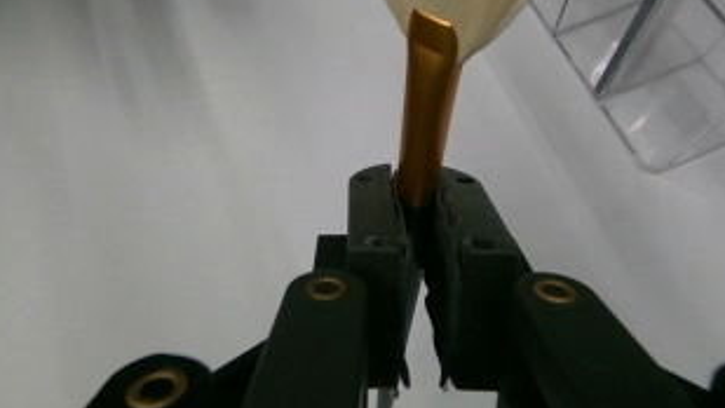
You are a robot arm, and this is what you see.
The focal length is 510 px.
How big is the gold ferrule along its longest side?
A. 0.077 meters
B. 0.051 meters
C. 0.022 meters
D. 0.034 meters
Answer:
D.
